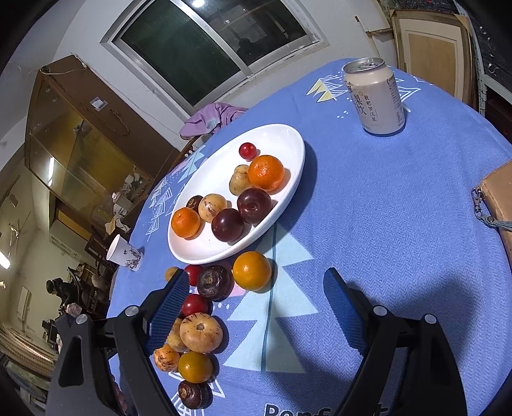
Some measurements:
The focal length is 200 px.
**Question:** For the loose fruit @ 253,270 to reach the white dish @ 282,141, which vertical direction in the image does it need to move?
**Answer:** up

**Question:** What is the depth of the white dish @ 282,141 relative to the loose fruit @ 253,270, as seen from the camera: farther or closer?
**Answer:** farther

**Question:** Can you tell me if the loose fruit @ 253,270 is too wide for a gripper that opens to 0.05 metres?
**Answer:** No

